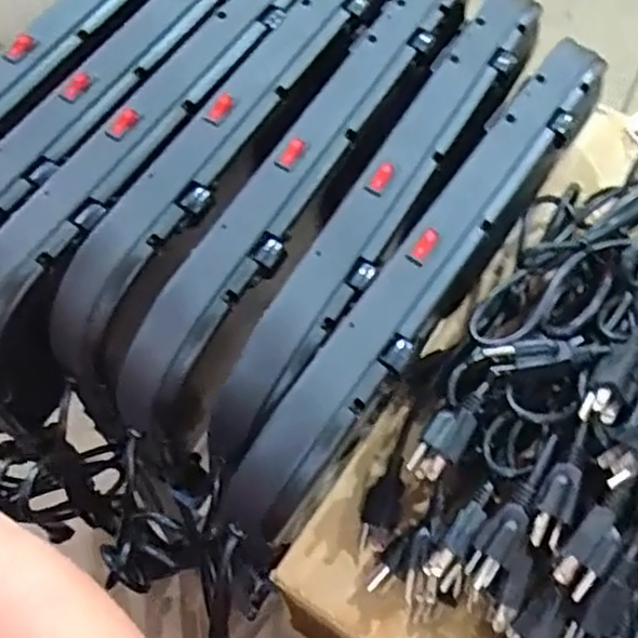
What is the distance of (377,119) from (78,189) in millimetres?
223

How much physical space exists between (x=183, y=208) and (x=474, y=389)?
0.767 ft

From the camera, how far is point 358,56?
0.556m

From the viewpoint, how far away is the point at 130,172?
0.511m

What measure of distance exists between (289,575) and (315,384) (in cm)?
15.3

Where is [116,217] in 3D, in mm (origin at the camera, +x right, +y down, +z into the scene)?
(-138, -69, 495)

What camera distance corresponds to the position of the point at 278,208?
0.496m

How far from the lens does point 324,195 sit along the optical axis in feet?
1.657

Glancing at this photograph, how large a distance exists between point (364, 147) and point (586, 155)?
0.299 metres

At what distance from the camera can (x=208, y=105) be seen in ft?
1.742

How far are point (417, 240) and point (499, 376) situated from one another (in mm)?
107

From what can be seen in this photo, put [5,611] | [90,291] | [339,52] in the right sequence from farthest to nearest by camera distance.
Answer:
[339,52] > [90,291] > [5,611]

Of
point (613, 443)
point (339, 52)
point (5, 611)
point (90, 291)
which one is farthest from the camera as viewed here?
point (339, 52)

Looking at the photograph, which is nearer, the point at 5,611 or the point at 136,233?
the point at 5,611

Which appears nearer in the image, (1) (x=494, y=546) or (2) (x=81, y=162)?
(1) (x=494, y=546)

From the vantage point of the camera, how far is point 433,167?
0.522 meters

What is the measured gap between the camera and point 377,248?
486mm

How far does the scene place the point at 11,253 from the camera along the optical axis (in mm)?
484

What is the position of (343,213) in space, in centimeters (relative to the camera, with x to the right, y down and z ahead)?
(1.7, -7.2, 49.0)

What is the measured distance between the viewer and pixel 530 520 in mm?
445

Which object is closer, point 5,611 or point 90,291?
point 5,611

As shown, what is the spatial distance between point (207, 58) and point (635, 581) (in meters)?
0.480

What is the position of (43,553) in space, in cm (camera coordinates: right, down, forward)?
(-15.4, 13.1, 40.7)
